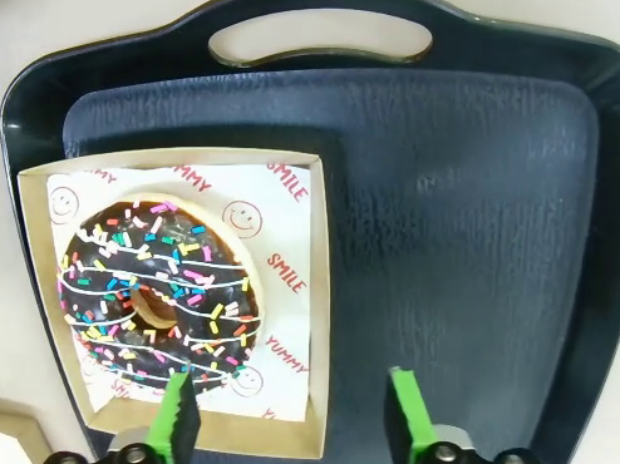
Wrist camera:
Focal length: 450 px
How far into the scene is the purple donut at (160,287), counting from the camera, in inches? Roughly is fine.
Roughly 7 in from the viewpoint.
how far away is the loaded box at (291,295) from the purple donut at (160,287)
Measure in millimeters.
Around 53 mm, point to point.
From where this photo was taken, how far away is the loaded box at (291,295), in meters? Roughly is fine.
The loaded box at (291,295) sits about 0.18 m away.
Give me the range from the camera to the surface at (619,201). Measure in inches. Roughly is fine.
It's 7 in away.
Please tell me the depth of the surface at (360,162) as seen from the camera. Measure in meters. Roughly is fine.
The camera is 0.19 m from the surface at (360,162).
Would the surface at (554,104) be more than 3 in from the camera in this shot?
yes
